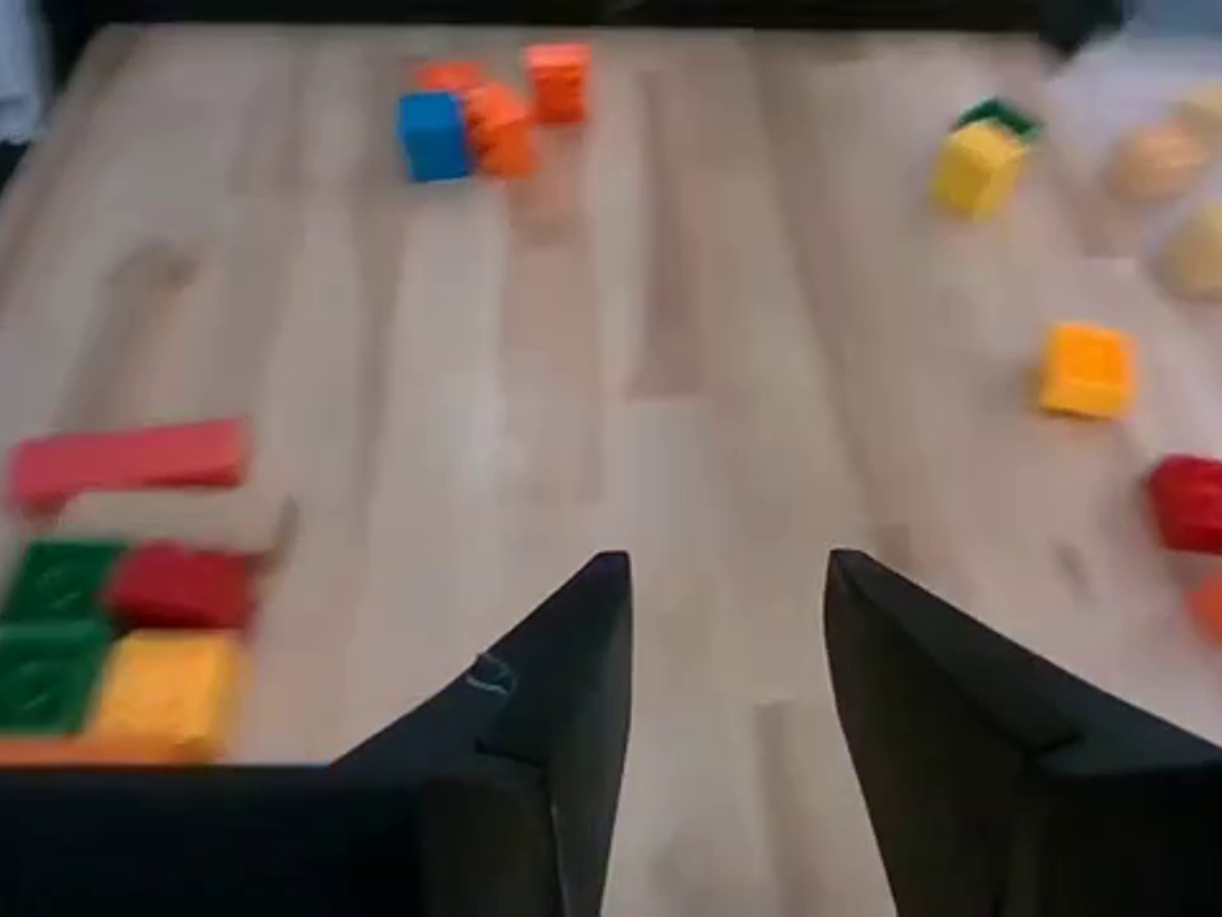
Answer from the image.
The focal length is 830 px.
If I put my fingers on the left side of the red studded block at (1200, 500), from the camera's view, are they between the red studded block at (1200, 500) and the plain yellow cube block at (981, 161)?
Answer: yes
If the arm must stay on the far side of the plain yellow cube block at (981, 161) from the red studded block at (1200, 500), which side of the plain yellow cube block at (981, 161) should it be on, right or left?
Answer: left
